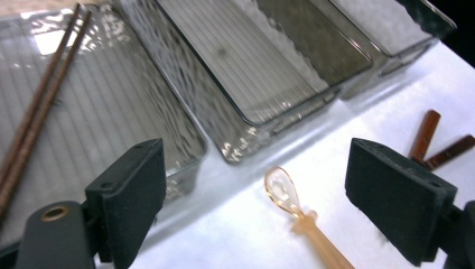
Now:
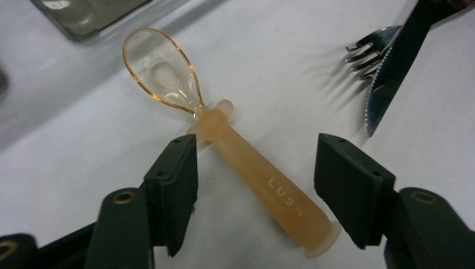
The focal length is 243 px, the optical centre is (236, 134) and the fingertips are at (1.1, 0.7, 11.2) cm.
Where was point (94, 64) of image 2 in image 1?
[239, 177]
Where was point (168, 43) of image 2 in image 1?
[280, 170]
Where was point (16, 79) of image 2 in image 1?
[199, 181]
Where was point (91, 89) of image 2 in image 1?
[237, 192]
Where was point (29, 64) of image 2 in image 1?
[205, 173]
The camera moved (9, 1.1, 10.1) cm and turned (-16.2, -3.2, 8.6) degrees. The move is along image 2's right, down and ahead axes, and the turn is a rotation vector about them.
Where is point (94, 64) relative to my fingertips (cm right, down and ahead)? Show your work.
Match in image 1: (239, 177)
Lens distortion: small
With the camera's turn undone = (239, 177) rotated by (16.2, 3.2, -8.6) degrees = (254, 106)
Parallax in x = 254 − 94 = 160 px
Pixels from centre = 254 − 236 = 18 px
Depth = (focal length × move right − pixels from centre × move ahead) / parallax = (243 × 9 − 18 × 10.1) / 160 = (2187 − 181.8) / 160 = 2005.2 / 160 = 12.5 cm
Right of the camera = (x − centre x) × depth / focal length = (94 − 236) × 12.5 / 243 = -7.3 cm
Down from the camera = (y − centre y) × depth / focal length = (64 − 134) × 12.5 / 243 = -3.6 cm
From the fingertips = (right, down, depth) − fingertips = (-7.3, -3.6, 12.5) − (1.1, 0.7, 11.2) = (-8.4, -4.3, 1.3) cm
Between the fingers? no
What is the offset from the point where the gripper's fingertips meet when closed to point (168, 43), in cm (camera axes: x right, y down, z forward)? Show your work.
Match in image 1: (280, 170)
Lens distortion: small
With the camera's turn undone = (280, 170) rotated by (16.2, 3.2, -8.6) degrees = (294, 93)
Parallax in x = 294 − 168 = 126 px
Pixels from centre = 294 − 236 = 58 px
Depth = (focal length × move right − pixels from centre × move ahead) / parallax = (243 × 9 − 58 × 10.1) / 126 = (2187 − 585.8) / 126 = 1601.2 / 126 = 12.7 cm
Right of the camera = (x − centre x) × depth / focal length = (168 − 236) × 12.7 / 243 = -3.6 cm
Down from the camera = (y − centre y) × depth / focal length = (43 − 134) × 12.7 / 243 = -4.8 cm
From the fingertips = (right, down, depth) − fingertips = (-3.6, -4.8, 12.7) − (1.1, 0.7, 11.2) = (-4.7, -5.5, 1.5) cm
Between the fingers? no
